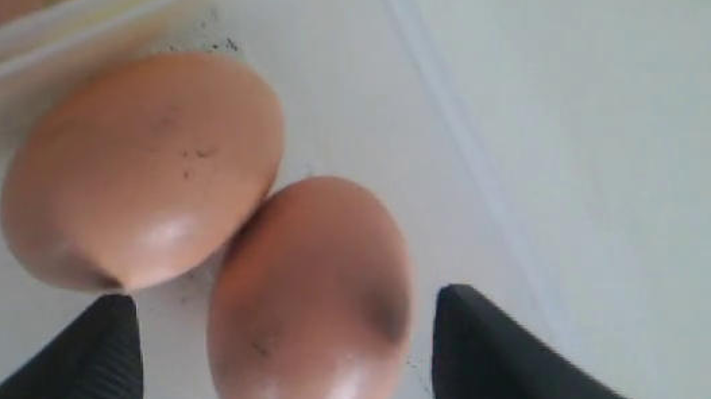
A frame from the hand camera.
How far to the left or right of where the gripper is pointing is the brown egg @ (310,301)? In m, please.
Right by 0.005 meters.

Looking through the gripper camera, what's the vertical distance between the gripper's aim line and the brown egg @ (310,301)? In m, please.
Up by 0.006 meters.

